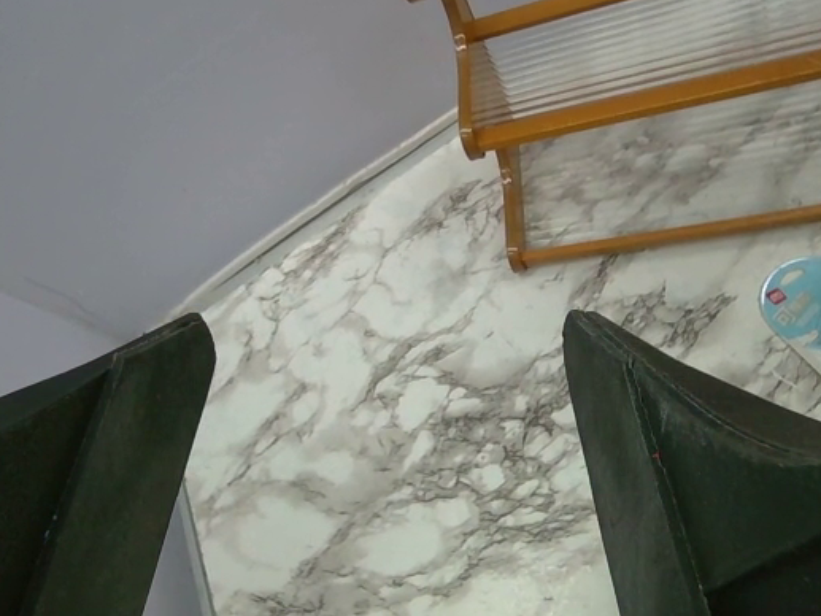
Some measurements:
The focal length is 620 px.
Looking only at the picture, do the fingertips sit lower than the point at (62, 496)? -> No.
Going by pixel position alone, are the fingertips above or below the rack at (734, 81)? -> Below.
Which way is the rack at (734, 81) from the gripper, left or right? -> Right.
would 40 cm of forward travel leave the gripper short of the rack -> No.
